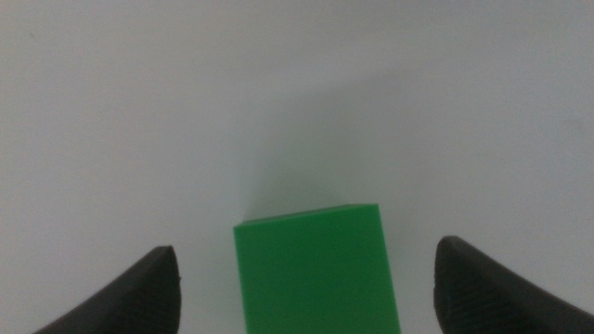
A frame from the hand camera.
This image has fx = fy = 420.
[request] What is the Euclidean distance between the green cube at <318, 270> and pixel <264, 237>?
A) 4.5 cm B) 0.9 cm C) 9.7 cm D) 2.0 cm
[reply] D
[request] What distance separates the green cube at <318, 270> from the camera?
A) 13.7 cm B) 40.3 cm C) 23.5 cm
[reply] A
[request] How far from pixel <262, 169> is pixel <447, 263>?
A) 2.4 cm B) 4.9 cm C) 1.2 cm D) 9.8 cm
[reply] D
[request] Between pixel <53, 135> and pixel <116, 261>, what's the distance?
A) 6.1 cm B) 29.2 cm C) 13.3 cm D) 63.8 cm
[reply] A
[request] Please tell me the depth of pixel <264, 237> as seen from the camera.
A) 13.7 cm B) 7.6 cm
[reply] A
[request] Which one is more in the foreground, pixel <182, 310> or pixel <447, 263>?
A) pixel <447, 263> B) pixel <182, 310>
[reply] A
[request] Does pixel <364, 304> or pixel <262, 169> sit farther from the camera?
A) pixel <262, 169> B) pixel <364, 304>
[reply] A
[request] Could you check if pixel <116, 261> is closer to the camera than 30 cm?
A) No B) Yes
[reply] B
